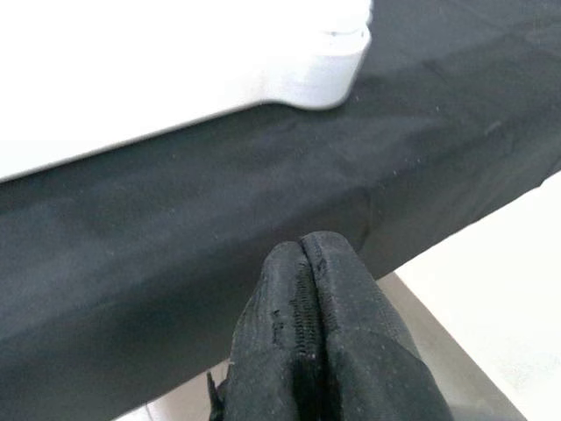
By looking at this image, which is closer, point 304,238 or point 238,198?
point 304,238

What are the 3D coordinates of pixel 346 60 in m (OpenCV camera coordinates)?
(0.043, -0.099, 0.233)

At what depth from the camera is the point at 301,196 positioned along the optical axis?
21.5 centimetres

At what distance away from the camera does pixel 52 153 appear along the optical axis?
0.650 feet

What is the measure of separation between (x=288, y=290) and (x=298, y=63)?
7.77 inches

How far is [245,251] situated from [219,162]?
61 mm

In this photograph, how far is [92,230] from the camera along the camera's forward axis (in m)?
0.185

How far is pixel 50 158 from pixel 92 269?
2.97 inches

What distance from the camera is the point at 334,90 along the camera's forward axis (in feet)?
0.827

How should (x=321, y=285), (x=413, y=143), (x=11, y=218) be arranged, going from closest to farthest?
(x=321, y=285) < (x=11, y=218) < (x=413, y=143)

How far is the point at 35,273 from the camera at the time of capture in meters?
0.167

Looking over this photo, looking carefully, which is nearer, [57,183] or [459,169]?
[57,183]

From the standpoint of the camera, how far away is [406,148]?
250mm

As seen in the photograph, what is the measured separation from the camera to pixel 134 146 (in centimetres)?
21.8

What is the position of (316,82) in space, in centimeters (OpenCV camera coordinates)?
(2.4, -8.9, 24.2)

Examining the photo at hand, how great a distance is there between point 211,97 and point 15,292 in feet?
0.498

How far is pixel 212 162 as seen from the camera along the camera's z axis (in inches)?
8.66

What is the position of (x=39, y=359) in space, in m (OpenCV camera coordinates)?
(-0.110, 0.067, 0.161)

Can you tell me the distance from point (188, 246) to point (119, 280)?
37 mm

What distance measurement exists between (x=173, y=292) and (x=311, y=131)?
5.49 inches

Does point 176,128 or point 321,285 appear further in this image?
point 176,128

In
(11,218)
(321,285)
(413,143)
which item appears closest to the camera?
(321,285)

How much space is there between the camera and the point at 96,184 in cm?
20.0
